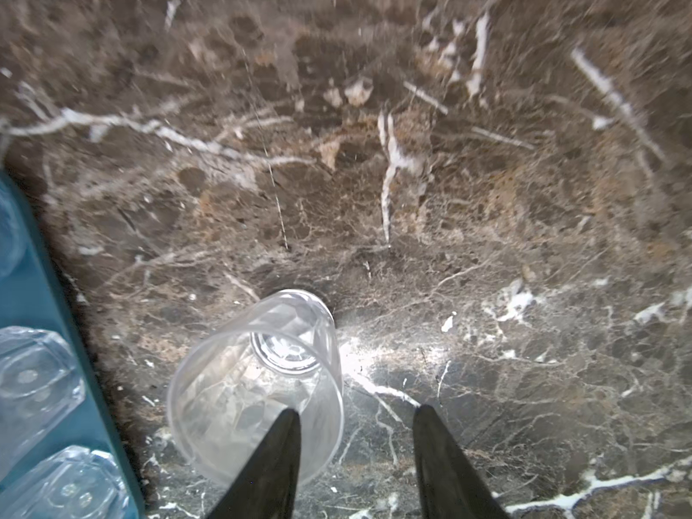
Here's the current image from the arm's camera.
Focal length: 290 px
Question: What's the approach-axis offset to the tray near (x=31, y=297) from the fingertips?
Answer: 9.5 cm along the approach axis.

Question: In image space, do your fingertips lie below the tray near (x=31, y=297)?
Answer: Yes.

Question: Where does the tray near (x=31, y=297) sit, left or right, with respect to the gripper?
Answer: Pretty sure it's left.

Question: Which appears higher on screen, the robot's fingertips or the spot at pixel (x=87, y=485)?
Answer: In the photo, the robot's fingertips appear higher than the spot at pixel (x=87, y=485).

